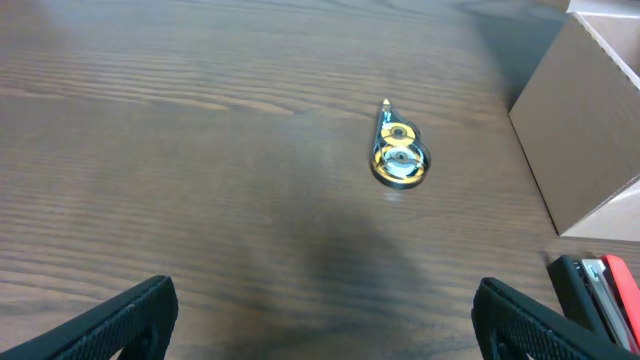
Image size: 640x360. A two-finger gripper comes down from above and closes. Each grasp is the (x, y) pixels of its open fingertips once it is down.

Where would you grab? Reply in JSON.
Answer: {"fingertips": [[362, 135], [438, 150]]}

